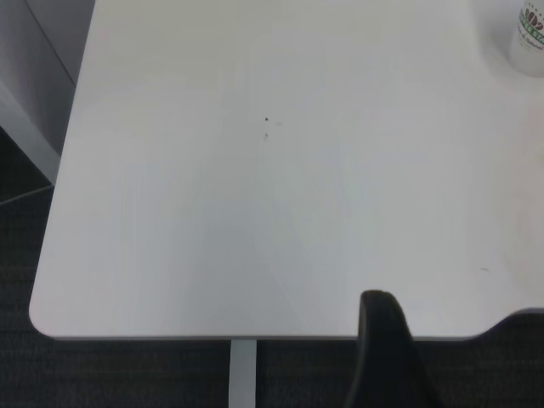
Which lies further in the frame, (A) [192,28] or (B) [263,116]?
(A) [192,28]

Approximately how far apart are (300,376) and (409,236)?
864 millimetres

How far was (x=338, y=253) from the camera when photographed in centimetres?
51.1

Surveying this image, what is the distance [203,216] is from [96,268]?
0.12 m

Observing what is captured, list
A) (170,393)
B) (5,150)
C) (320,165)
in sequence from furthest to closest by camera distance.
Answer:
1. (5,150)
2. (170,393)
3. (320,165)

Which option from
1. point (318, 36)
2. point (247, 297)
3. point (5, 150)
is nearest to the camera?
point (247, 297)

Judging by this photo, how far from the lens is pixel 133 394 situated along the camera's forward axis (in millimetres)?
1284

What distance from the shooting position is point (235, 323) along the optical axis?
487 millimetres

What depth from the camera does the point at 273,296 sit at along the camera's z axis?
0.50m

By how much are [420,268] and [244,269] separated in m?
0.17

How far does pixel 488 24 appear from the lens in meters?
0.62

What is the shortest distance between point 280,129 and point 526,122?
0.863ft

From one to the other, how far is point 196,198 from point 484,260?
0.29 metres

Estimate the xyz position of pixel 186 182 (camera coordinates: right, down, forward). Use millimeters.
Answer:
(-97, -30, 554)

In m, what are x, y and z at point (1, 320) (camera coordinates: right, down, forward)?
(-0.724, 0.288, 1.377)

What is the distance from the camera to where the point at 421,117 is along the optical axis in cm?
57.4

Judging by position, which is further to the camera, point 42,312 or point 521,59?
point 521,59

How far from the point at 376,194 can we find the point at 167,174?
222 millimetres

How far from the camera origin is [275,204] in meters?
0.54

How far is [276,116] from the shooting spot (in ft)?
1.92

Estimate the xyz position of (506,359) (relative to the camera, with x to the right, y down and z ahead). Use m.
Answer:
(0.559, 0.365, 1.287)

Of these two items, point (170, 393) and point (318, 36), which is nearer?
point (318, 36)

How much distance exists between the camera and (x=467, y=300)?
0.49 m
